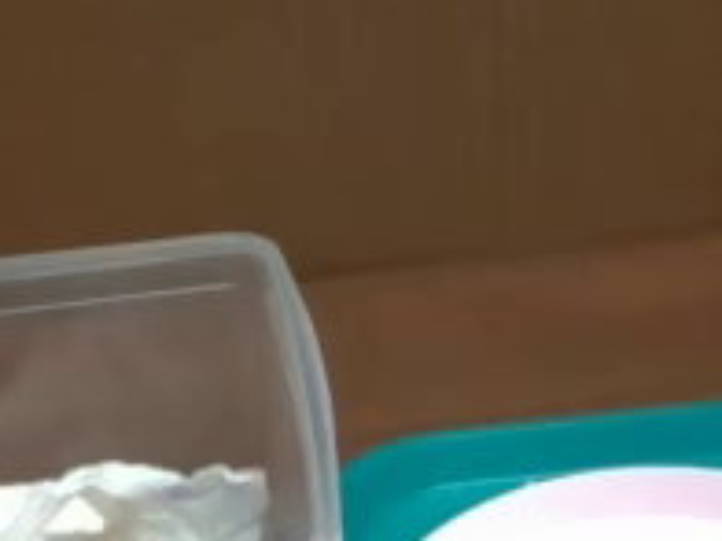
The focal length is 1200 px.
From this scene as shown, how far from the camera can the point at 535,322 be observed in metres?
0.56

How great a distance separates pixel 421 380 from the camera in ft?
1.71

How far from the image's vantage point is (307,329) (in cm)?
32.8

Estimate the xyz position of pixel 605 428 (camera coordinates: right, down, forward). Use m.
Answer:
(0.091, 0.059, 0.436)

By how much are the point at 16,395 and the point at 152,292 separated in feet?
0.20

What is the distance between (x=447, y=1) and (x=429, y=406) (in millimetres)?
204

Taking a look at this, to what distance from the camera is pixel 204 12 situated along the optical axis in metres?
0.57

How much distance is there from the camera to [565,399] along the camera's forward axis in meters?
0.49

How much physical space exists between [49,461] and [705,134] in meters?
0.39

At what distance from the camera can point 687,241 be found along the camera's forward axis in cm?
64.0

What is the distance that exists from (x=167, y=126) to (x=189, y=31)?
0.152 feet

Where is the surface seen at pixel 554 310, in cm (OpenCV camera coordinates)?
(9.4, 2.0, 57.5)

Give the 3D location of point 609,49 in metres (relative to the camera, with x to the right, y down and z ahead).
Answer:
(0.125, -0.109, 0.606)

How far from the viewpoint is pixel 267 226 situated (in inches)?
24.30

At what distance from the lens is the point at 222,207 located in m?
0.61

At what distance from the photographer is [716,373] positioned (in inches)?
19.89

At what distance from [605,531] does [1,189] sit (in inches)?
13.70

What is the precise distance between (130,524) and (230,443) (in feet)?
0.25
